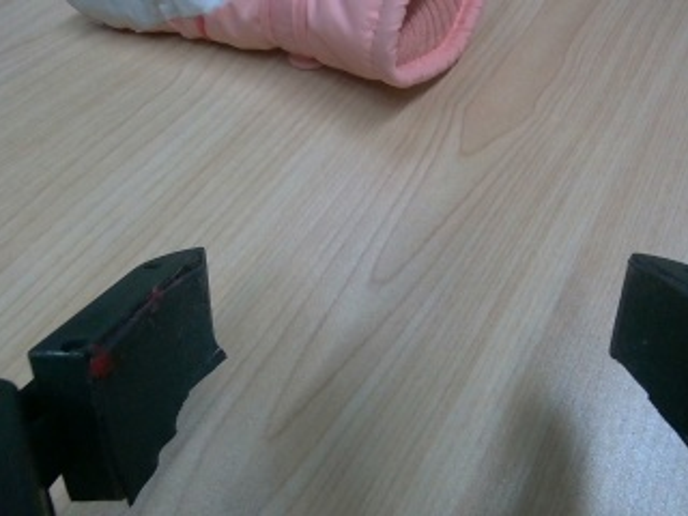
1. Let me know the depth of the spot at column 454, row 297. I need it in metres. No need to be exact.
Roughly 0.13 m from the viewpoint.
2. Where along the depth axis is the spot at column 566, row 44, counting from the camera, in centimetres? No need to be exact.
Approximately 19 cm.
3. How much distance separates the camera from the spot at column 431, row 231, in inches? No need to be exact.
Estimated at 6 in.
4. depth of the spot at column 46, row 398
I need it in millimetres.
It's 64 mm away.
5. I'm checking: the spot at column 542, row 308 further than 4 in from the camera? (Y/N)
Y.
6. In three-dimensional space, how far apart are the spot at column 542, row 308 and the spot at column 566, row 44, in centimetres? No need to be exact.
12 cm or so.
